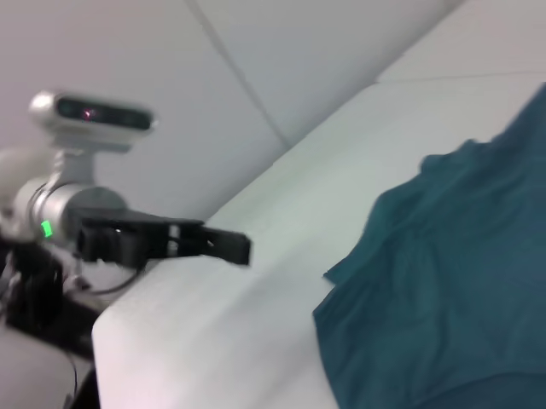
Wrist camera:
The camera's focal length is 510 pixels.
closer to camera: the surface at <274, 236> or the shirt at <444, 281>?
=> shirt at <444, 281>
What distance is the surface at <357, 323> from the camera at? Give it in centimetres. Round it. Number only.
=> 42
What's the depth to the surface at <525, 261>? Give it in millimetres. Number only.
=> 368
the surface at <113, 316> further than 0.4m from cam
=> yes
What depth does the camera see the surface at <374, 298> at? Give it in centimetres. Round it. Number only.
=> 43
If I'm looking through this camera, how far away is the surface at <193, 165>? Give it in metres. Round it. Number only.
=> 0.87
